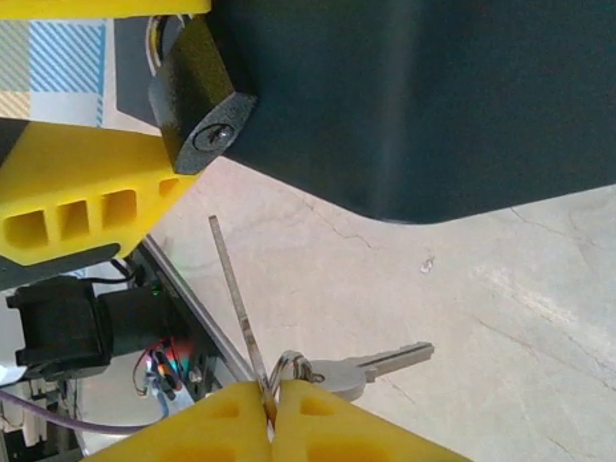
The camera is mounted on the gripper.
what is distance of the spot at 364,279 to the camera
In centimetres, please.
About 29.0 centimeters.
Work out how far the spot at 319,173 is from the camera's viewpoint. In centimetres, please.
Estimated at 11.0 centimeters.
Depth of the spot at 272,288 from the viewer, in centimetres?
About 36.6 centimeters from the camera.
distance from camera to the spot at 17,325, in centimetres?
Roughly 40.2 centimeters.
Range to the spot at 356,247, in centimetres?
Maybe 29.2 centimeters.
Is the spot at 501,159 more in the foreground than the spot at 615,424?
Yep.
